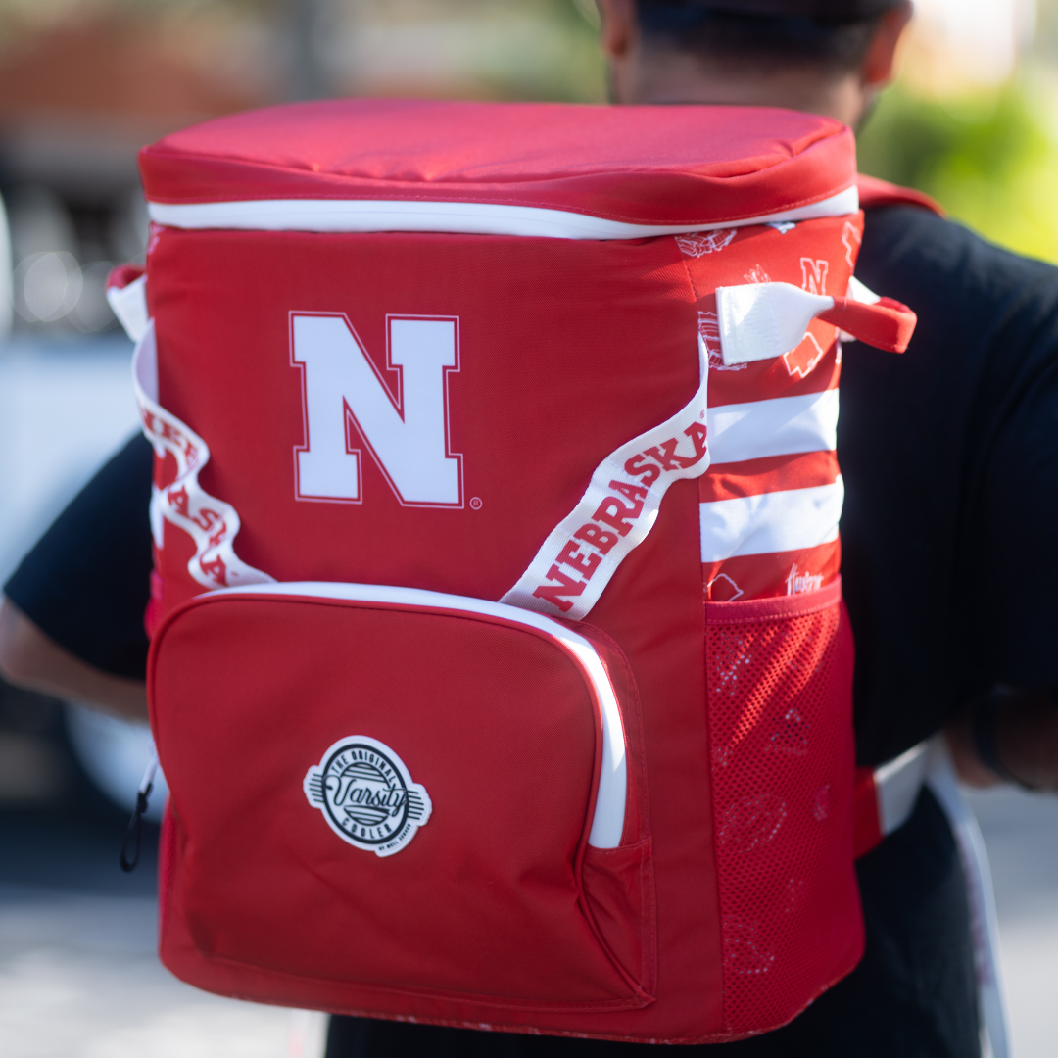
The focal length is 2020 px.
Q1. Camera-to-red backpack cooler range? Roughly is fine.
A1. Roughly 36 inches from the viewpoint.

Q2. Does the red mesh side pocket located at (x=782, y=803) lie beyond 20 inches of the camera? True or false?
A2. true

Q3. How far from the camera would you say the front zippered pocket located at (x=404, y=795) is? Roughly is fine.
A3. Looks like 36 inches.

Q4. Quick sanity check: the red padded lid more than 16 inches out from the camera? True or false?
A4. true

